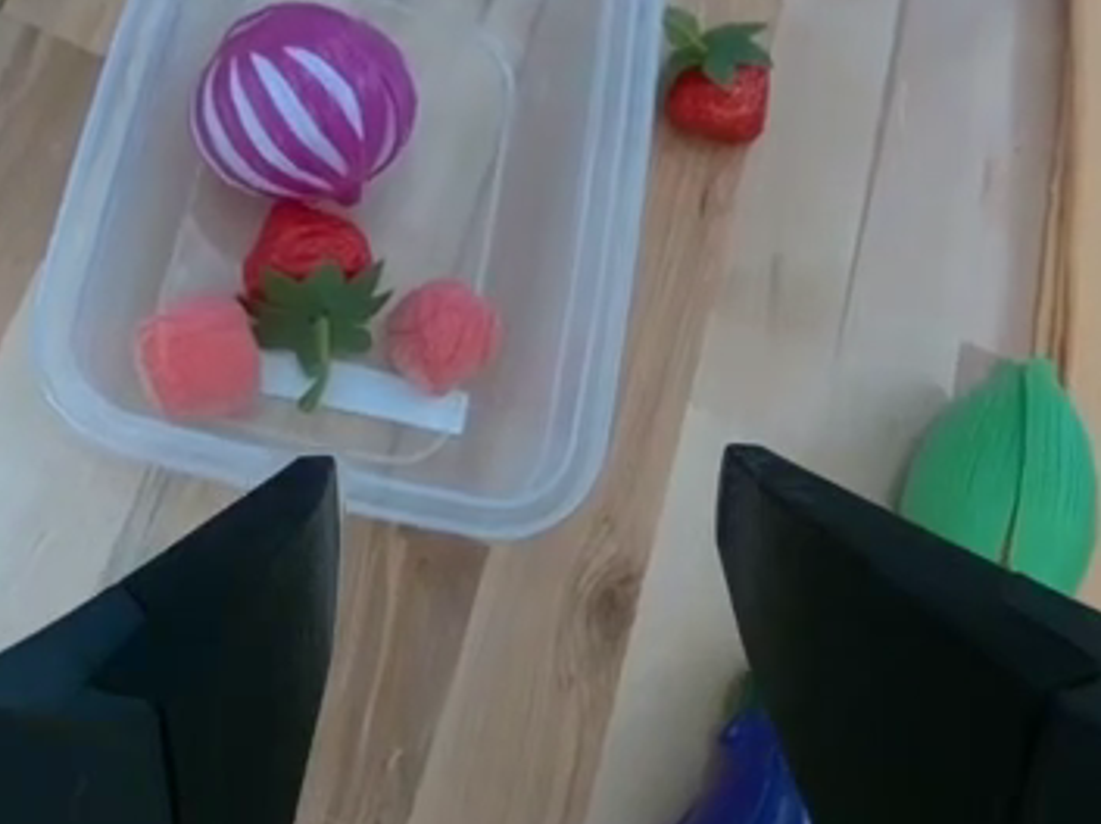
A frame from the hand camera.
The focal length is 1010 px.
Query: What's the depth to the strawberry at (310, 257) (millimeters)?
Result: approx. 233 mm
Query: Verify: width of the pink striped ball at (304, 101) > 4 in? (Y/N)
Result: N
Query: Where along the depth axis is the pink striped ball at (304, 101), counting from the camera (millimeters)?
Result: approx. 224 mm
